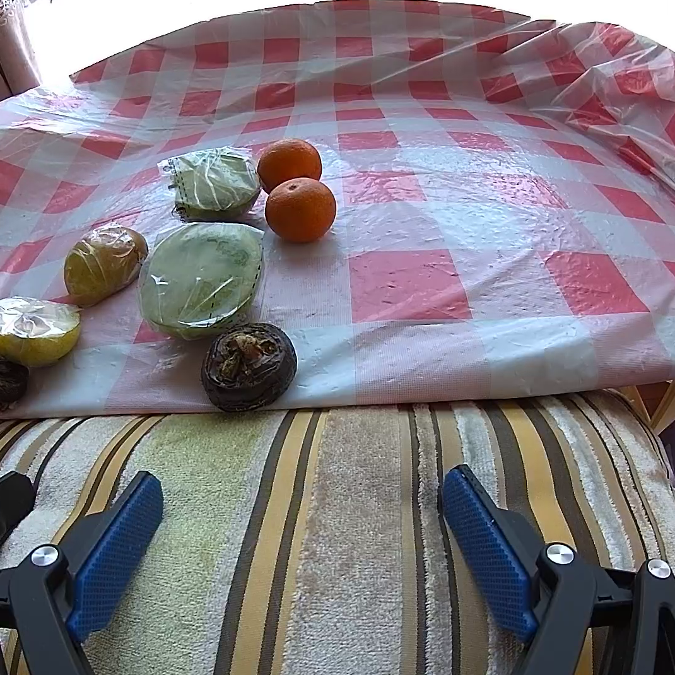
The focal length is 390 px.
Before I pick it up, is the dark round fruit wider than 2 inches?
No.
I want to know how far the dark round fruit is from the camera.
5.7 inches.
